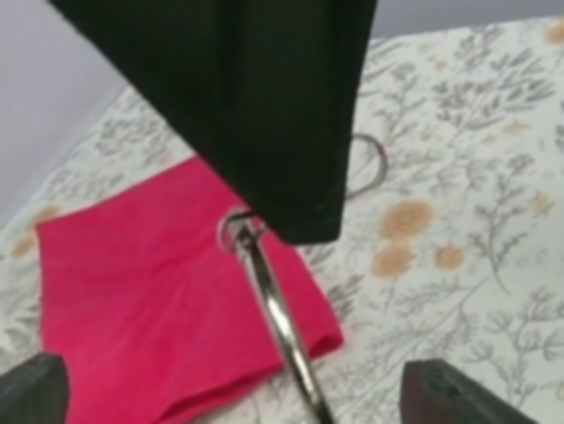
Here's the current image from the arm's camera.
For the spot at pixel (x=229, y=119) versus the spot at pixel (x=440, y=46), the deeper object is the spot at pixel (x=440, y=46).
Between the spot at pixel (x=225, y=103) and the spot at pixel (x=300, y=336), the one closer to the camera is the spot at pixel (x=225, y=103).
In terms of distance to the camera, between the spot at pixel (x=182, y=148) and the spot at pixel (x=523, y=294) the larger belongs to the spot at pixel (x=182, y=148).
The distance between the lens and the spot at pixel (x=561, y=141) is 54 centimetres.
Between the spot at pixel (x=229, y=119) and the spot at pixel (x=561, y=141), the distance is 45 centimetres.
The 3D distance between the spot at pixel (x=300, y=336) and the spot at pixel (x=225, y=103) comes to 34 centimetres.
